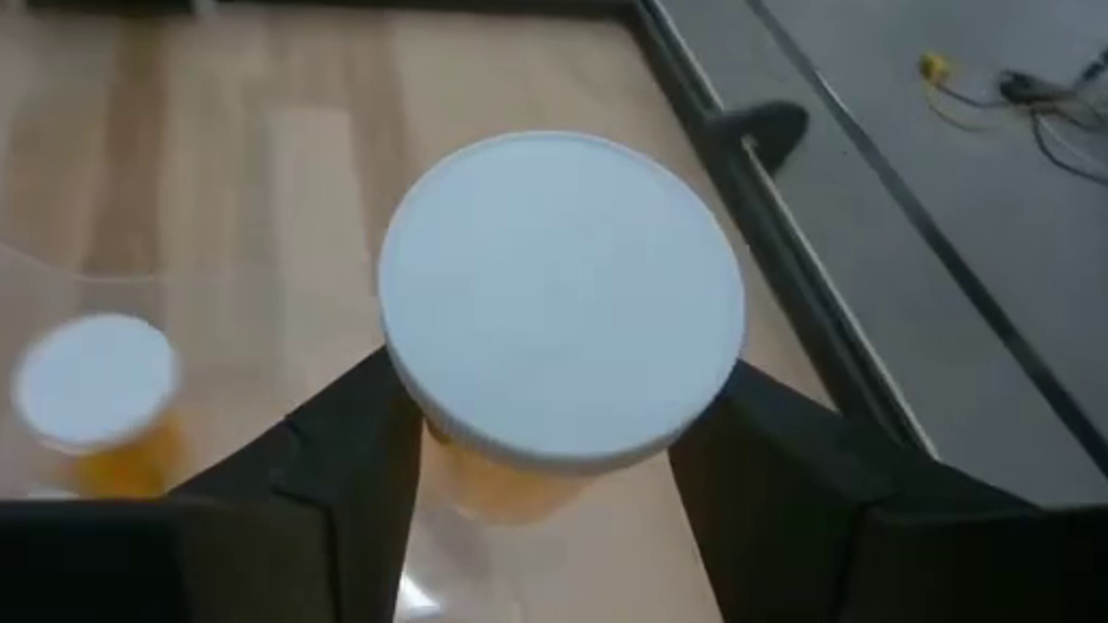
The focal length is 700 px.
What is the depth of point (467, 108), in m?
0.44
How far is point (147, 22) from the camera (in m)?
0.43
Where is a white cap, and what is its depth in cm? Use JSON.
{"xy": [563, 308], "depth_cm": 8.3}
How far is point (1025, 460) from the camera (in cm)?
154.3
